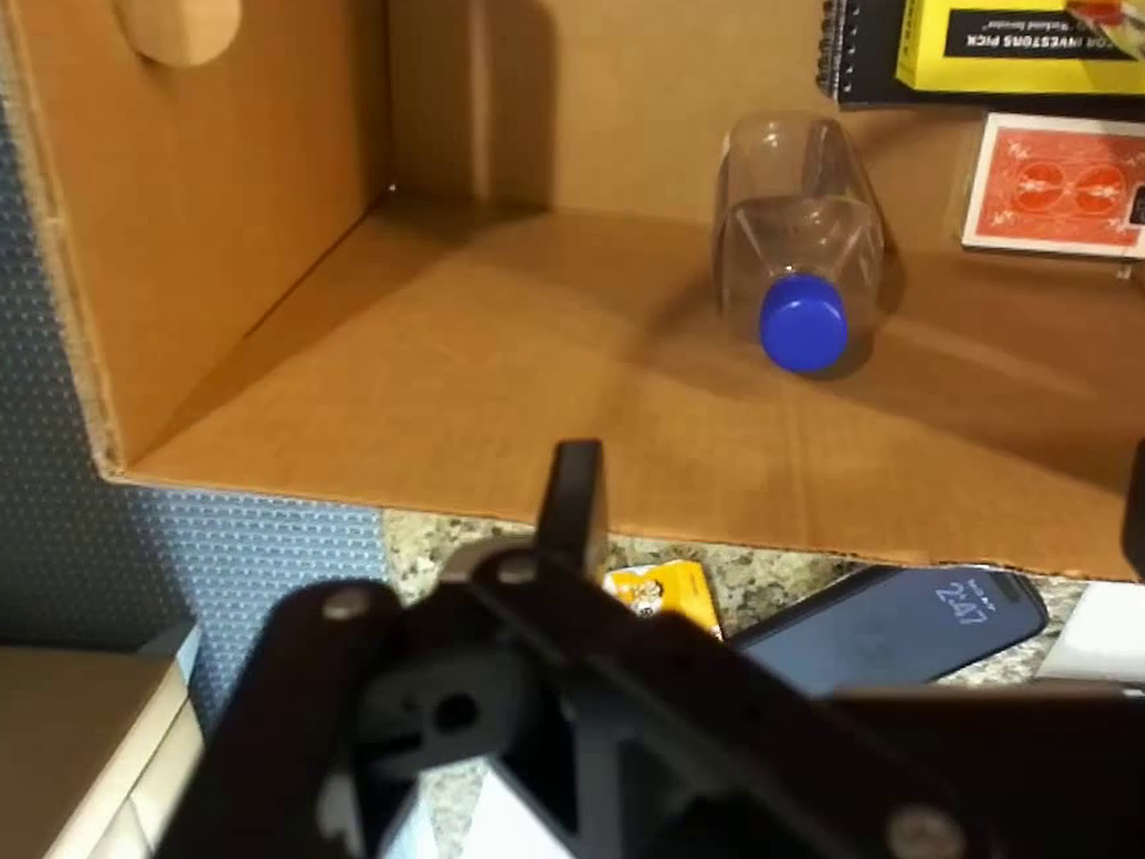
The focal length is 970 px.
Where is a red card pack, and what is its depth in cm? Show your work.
Location: (1075, 174)
Edge pixels: (1069, 253), (1079, 118)
Apparent size = √((1079 − 1069)² + (253 − 118)²) = 135 px
Physical size ≈ 6.4 cm
Distance = focal length × physical size ÷ apparent size = 970 × 6.4 ÷ 135 = 46.0 cm
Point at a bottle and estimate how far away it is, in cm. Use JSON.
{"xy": [800, 230], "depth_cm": 35.9}
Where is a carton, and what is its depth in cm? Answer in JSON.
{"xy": [372, 217], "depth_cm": 44.6}
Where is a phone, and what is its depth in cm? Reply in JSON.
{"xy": [893, 626], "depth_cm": 46.6}
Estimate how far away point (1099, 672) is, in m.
0.479
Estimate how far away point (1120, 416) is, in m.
0.363
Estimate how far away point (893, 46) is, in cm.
42.3
